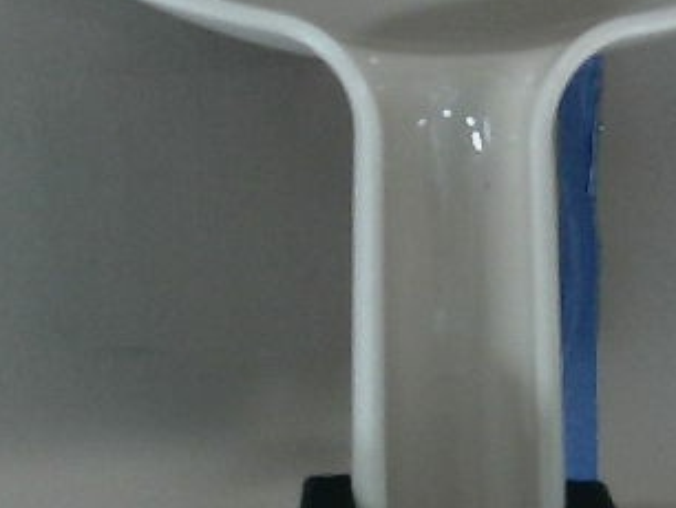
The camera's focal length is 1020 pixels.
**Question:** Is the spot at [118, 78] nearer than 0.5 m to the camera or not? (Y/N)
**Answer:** Y

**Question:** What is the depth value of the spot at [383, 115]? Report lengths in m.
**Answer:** 0.160

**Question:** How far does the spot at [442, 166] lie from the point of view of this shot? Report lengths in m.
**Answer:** 0.161

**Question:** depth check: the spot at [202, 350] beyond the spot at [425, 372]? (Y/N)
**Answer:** Y

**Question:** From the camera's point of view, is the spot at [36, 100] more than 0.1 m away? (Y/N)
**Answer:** Y

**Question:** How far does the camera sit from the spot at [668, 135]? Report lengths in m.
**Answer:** 0.241

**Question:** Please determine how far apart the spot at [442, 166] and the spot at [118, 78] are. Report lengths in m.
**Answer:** 0.109

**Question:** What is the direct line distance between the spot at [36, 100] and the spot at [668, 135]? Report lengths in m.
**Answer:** 0.149

